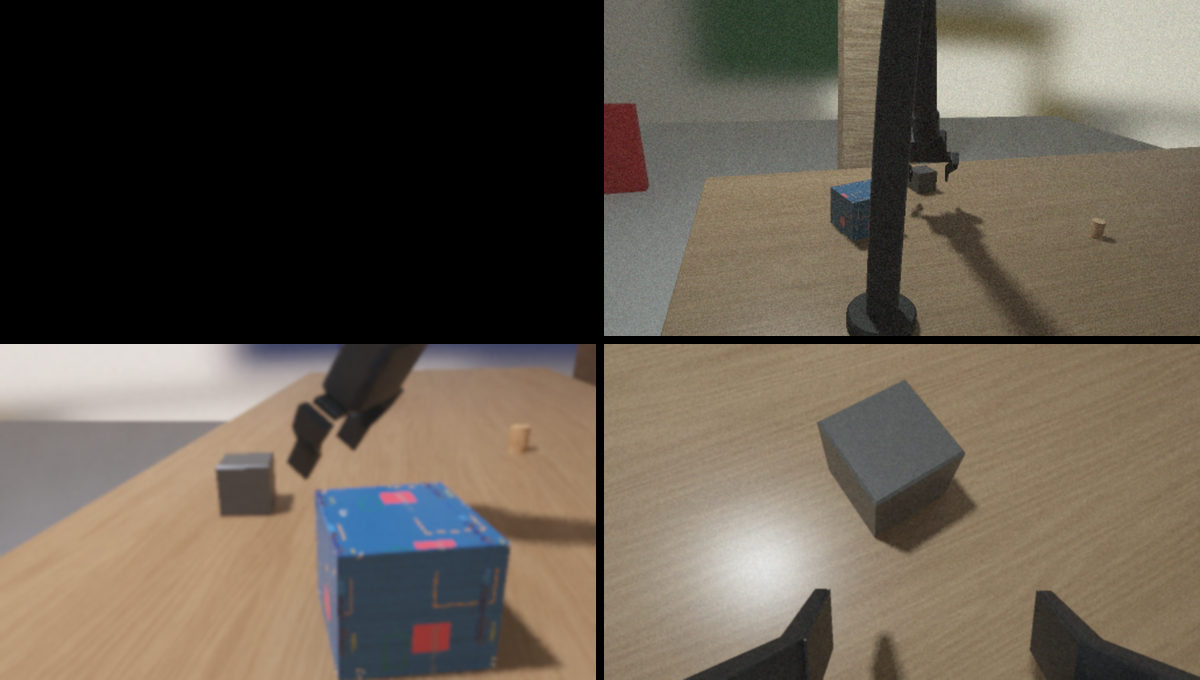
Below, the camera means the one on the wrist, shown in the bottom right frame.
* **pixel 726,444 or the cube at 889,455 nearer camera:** the cube at 889,455
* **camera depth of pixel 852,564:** 18.4 cm
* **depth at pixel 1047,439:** 22.6 cm
